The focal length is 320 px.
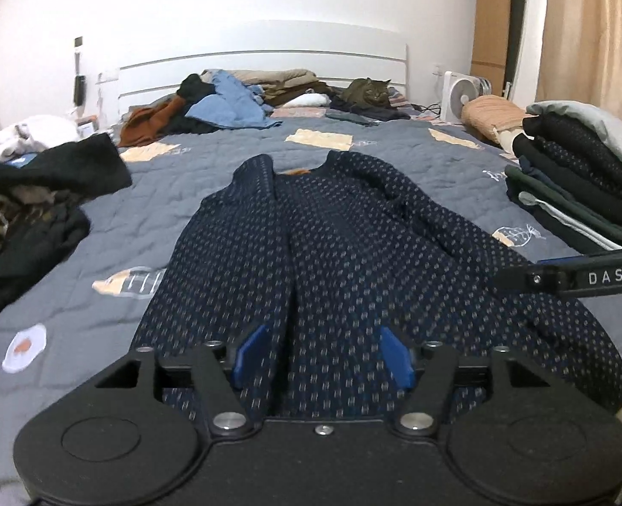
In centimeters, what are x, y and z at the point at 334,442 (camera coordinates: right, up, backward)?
(0.4, -3.7, -5.5)

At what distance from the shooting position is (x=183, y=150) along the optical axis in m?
0.831

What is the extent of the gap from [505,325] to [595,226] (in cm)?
36.2

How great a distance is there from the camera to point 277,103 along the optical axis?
142.9cm

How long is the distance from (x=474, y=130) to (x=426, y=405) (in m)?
1.896

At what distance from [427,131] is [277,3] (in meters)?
1.187

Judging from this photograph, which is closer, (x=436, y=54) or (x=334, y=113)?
(x=334, y=113)

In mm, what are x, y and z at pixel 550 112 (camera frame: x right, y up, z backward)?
(478, 283, -460)

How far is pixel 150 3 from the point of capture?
4.093 ft

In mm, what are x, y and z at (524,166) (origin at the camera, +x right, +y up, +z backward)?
(444, 182, -540)

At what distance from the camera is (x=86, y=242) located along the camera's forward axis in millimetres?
404

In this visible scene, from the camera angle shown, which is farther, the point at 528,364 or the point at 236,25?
the point at 236,25

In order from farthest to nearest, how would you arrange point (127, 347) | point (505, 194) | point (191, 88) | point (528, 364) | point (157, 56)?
1. point (157, 56)
2. point (191, 88)
3. point (505, 194)
4. point (127, 347)
5. point (528, 364)

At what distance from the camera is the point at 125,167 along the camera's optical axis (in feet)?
1.918

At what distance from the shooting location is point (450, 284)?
1.096 feet

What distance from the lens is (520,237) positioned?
460 mm

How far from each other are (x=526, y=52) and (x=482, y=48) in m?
0.330

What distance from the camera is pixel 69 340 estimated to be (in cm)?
25.3

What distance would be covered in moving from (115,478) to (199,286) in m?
0.287

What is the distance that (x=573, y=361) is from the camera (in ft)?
0.742

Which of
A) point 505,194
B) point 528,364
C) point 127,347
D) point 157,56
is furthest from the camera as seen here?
point 157,56

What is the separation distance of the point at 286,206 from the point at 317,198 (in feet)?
0.218
